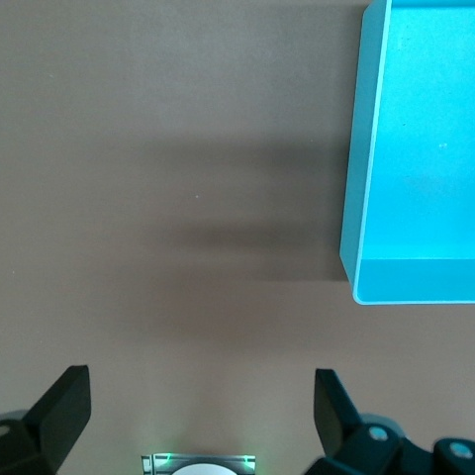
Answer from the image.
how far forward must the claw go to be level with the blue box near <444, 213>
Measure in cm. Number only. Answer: 33.4
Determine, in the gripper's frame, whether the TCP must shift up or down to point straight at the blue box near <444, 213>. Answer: up
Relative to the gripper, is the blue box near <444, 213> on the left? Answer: nope
